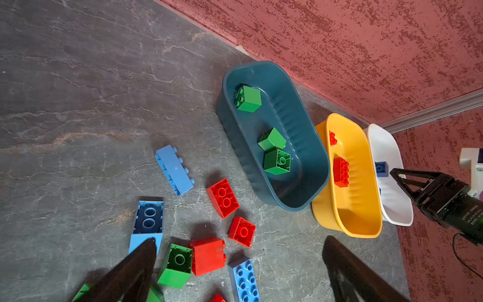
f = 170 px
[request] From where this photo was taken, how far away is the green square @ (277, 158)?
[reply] It's about 31.0 cm away.
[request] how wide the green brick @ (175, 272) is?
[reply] About 3.6 cm across.
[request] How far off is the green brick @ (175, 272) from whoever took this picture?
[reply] Somewhere near 19.9 cm.
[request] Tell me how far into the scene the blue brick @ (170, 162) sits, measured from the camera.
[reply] The blue brick @ (170, 162) sits about 22.6 cm away.
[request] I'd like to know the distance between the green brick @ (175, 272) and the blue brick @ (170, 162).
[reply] Best guess: 12.2 cm.
